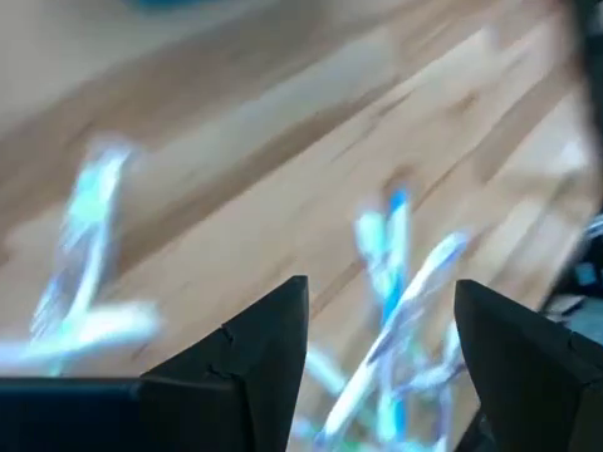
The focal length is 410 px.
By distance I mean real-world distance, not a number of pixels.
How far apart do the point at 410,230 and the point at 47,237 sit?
24.6 centimetres

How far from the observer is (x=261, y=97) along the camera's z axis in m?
0.252

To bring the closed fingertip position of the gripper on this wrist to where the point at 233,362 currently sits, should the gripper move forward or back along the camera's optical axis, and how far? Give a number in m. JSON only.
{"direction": "back", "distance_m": 0.044}

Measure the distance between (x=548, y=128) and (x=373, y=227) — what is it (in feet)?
1.034

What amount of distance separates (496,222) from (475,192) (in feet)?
0.167

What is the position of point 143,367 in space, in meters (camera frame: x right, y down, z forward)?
(-0.081, 0.074, 0.219)

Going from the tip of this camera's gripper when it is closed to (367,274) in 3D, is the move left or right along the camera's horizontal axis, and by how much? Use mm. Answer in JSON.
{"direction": "right", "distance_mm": 29}

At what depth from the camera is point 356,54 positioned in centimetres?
29.3

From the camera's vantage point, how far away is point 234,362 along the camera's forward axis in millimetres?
63

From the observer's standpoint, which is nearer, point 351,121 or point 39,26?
point 39,26

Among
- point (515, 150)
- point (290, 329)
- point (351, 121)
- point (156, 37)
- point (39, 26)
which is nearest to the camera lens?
point (290, 329)

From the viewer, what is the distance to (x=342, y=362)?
11.56 inches

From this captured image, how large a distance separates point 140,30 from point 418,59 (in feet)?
0.714

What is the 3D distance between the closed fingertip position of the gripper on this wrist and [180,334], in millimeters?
155

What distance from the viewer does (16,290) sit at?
7.46 inches

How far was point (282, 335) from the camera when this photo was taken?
0.078m

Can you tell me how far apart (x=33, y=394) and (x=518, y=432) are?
7.3 cm

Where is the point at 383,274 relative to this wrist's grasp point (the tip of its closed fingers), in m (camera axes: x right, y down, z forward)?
(0.043, 0.018, 0.203)

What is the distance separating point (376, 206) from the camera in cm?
30.7

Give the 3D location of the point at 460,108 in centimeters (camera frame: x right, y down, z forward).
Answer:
(14.7, -10.9, 36.4)

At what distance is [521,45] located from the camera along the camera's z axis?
1.391ft

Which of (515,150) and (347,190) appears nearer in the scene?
(347,190)

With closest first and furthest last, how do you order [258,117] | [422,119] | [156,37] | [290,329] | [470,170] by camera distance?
[290,329] → [156,37] → [258,117] → [422,119] → [470,170]

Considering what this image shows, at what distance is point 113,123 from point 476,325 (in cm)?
19.3

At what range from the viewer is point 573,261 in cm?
52.1

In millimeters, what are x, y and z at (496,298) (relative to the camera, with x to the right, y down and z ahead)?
(43, 16, 85)

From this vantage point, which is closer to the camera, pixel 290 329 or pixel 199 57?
pixel 290 329
